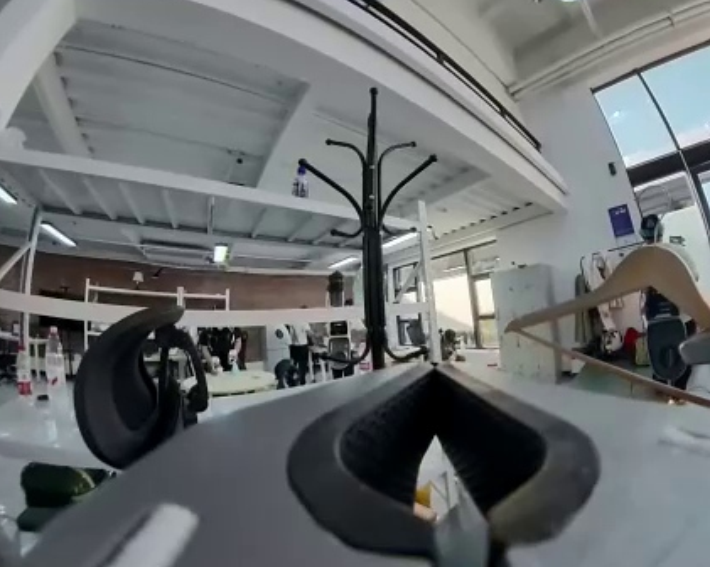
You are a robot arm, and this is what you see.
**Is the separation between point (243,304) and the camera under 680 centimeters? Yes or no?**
Yes.

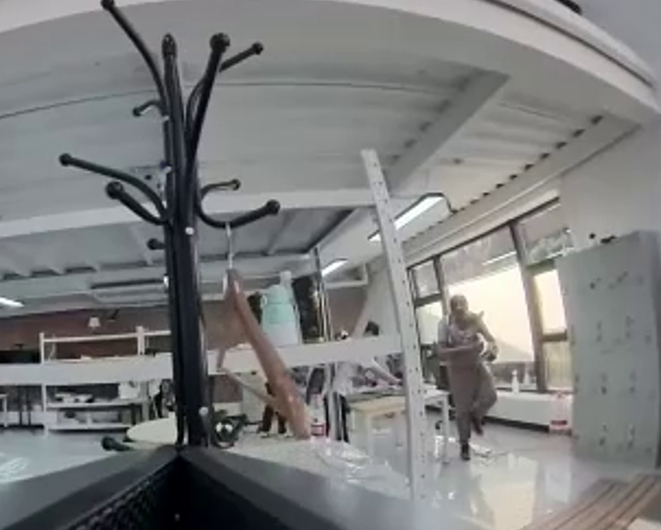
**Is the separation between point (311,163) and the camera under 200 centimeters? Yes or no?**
No.

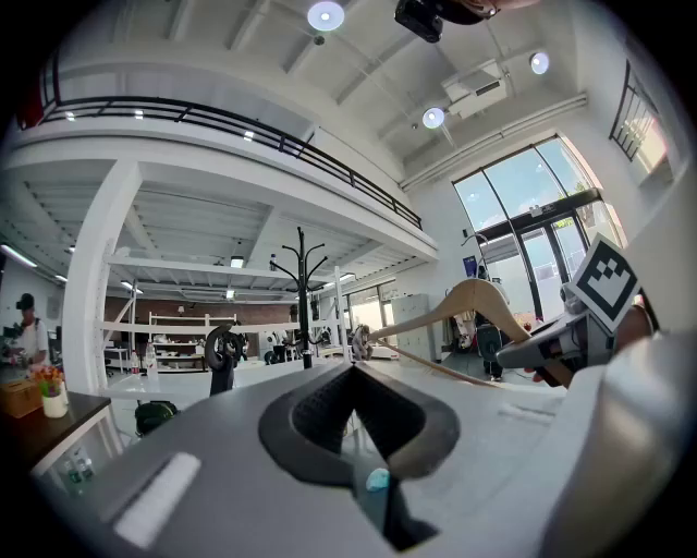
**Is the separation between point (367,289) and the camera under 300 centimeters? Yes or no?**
No.

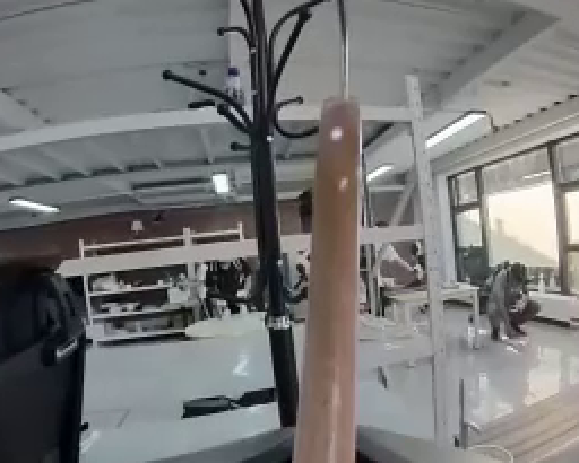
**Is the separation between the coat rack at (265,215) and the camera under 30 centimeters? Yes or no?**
No.

